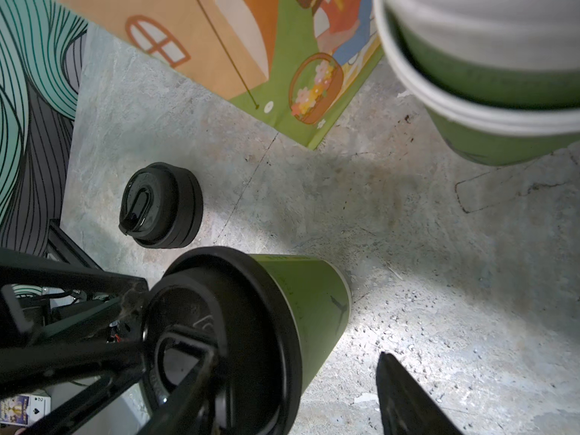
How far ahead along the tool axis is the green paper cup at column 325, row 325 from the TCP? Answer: 36 millimeters.
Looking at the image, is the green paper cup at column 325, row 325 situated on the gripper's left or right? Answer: Right.
